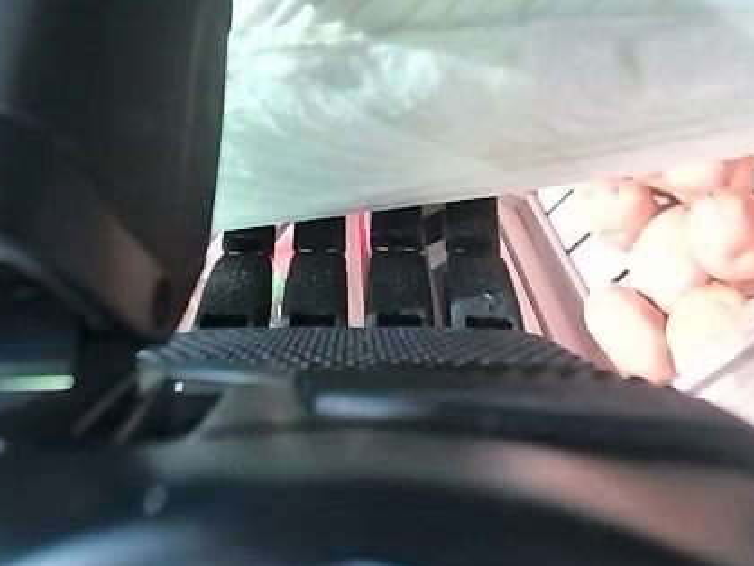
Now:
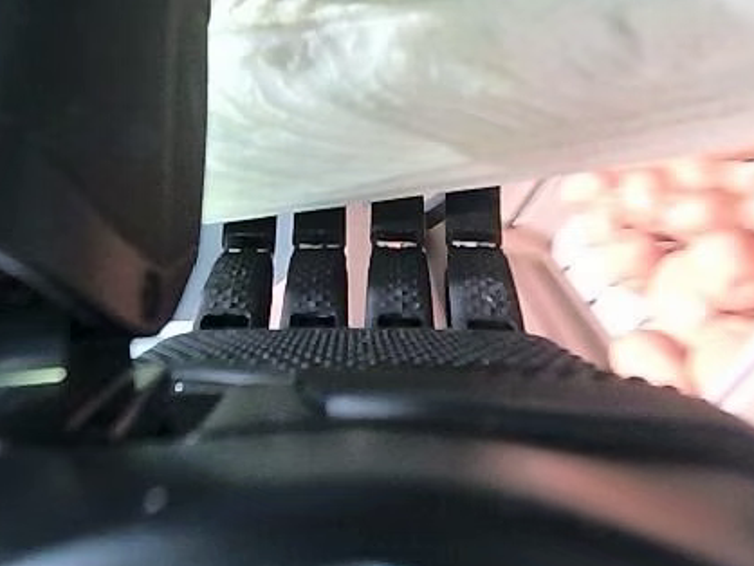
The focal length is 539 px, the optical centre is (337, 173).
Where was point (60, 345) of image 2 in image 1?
on the gripper
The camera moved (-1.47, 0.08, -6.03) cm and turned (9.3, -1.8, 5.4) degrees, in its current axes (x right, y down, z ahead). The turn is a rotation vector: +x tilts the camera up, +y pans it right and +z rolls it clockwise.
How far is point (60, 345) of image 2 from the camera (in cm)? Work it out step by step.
In image 1: it moves with the camera, so can't triangulate
Depth ≈ 5.2 cm
